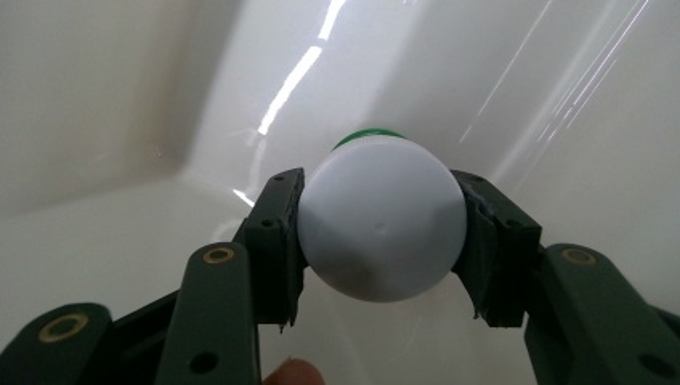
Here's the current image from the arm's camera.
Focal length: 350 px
Operator: Estimate, in the real 3D scene, the distance from pixel (154, 44) to the bin at (121, 97).
Robot: 25 millimetres
Operator: Between pixel (457, 58) and pixel (510, 85), what's the distance?
Robot: 23 millimetres
Operator: depth of the bin at (121, 97)
Robot: 140 millimetres
Operator: Tell me the distance from the viewpoint to pixel (188, 148).
Robot: 157 millimetres
